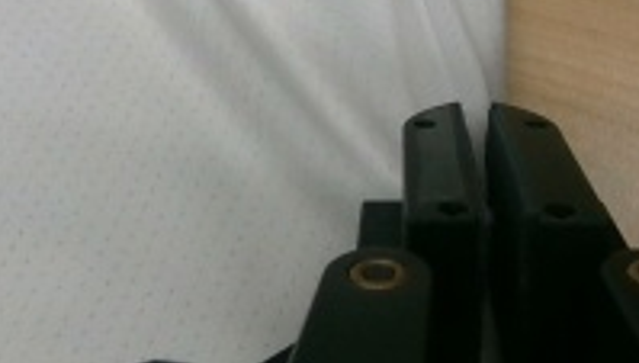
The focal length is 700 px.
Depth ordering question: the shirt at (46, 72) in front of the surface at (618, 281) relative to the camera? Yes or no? No.
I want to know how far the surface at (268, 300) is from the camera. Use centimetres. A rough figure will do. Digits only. 10
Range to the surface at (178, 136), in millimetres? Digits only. 127
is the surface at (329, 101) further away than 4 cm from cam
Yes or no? Yes.
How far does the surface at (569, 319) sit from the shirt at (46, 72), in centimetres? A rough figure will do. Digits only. 10
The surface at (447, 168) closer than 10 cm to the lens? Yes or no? Yes.
